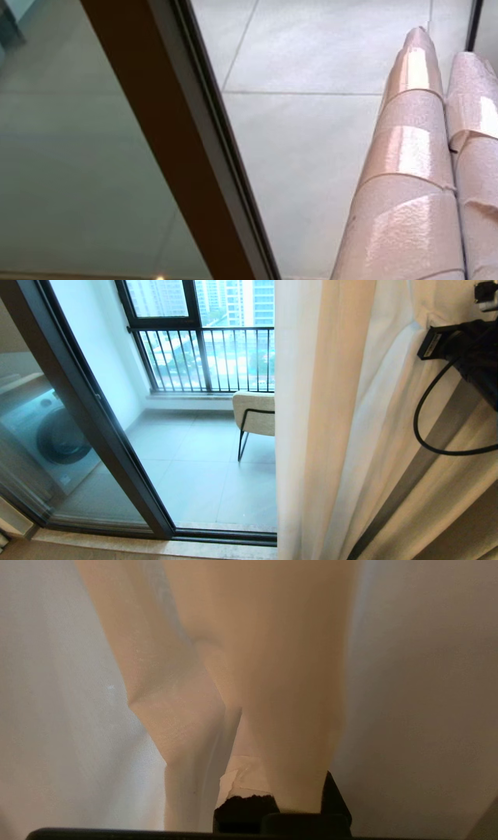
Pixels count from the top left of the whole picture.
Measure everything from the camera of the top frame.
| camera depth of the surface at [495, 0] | 1.972 m. |
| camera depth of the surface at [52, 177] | 1.114 m. |
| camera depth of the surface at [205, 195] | 1.026 m. |
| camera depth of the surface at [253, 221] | 1.164 m. |
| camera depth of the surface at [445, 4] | 2.011 m. |
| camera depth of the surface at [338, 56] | 1.948 m. |
